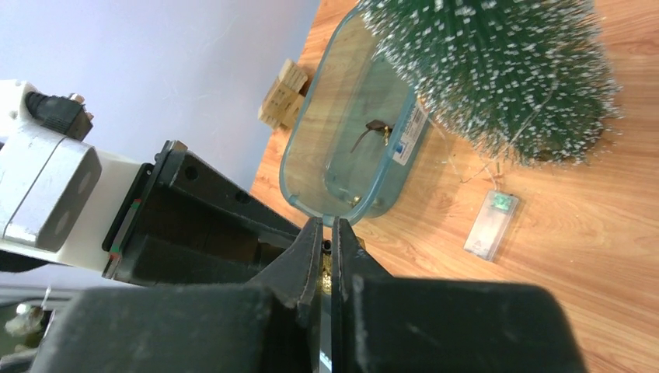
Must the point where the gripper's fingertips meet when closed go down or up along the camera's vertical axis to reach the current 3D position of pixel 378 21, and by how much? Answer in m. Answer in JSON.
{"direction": "up", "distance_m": 0.095}

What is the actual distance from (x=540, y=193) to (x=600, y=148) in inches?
2.67

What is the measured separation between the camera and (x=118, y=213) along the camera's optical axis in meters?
0.165

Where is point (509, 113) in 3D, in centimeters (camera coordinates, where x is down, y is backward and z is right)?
(-4.4, -20.7, 11.5)

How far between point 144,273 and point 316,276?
0.108 m

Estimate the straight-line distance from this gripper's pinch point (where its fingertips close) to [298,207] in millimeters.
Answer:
399

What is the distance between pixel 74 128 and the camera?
126mm

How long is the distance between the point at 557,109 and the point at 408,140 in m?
0.234

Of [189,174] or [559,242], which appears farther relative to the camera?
[559,242]

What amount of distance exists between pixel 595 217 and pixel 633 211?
2.7 centimetres

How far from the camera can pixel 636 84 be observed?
0.317 meters

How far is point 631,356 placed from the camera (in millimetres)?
271

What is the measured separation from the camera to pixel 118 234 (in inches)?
6.37

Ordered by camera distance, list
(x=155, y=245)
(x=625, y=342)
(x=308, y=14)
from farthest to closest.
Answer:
(x=308, y=14)
(x=625, y=342)
(x=155, y=245)

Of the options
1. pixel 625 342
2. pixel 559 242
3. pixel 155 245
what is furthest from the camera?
pixel 559 242

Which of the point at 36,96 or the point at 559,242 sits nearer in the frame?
the point at 36,96

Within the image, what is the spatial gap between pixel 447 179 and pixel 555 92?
9.67 inches

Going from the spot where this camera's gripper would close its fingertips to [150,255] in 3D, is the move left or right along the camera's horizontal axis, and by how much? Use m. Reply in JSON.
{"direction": "left", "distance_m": 0.077}

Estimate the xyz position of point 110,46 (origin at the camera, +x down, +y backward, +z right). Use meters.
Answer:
(-0.287, -0.684, -0.447)

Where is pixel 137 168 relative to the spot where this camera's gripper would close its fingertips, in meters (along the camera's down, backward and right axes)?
(-0.027, -0.024, -0.092)

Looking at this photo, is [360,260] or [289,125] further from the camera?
[289,125]

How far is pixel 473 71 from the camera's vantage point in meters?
0.160

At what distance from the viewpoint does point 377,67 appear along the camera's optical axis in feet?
2.018

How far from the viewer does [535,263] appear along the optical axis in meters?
0.340

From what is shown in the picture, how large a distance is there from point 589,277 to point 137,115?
0.829 meters

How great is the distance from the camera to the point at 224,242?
194 mm

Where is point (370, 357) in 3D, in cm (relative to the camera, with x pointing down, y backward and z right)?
(1.6, -3.0, 0.4)
